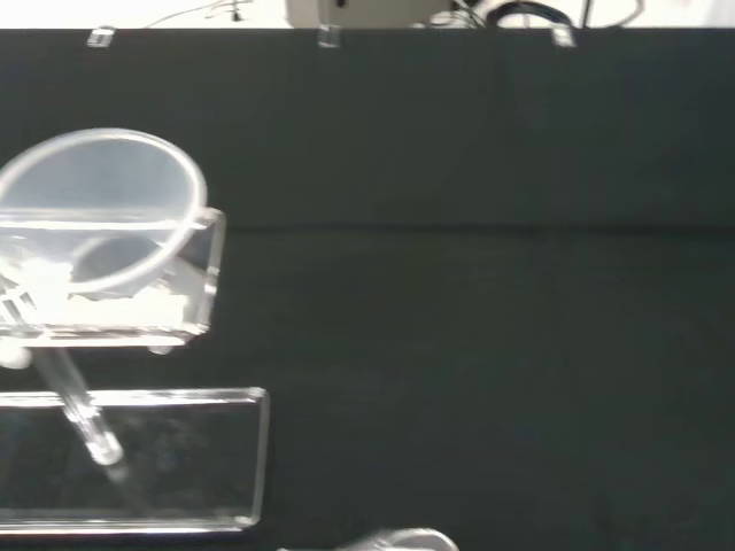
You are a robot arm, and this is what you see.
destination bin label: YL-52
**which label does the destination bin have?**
YL-52

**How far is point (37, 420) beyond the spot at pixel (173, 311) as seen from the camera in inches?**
Point (37, 420) sits 6.8 inches further back.

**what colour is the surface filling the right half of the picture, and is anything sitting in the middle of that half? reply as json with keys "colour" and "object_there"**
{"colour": "black", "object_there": false}

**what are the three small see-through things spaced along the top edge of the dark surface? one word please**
clips

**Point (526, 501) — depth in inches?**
Estimated at 17.7 inches.

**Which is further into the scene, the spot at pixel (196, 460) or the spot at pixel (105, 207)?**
The spot at pixel (196, 460), by depth.

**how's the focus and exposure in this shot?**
a bit blurry, with blown-out bright spots

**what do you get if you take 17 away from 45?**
28

